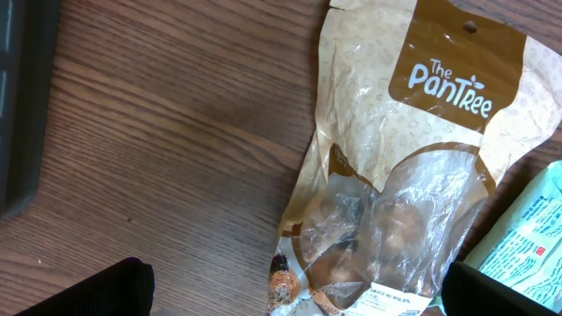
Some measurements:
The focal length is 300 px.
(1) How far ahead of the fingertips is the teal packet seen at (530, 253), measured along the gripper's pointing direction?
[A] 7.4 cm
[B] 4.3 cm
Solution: A
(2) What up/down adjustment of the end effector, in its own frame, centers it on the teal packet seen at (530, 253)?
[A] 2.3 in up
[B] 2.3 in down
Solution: B
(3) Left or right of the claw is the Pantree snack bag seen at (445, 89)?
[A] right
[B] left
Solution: A
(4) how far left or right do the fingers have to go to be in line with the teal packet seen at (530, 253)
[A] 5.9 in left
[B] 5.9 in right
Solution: B
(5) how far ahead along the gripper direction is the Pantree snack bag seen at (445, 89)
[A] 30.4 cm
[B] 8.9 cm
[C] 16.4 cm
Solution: B
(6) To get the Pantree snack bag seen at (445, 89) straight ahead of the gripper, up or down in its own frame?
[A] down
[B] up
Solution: B
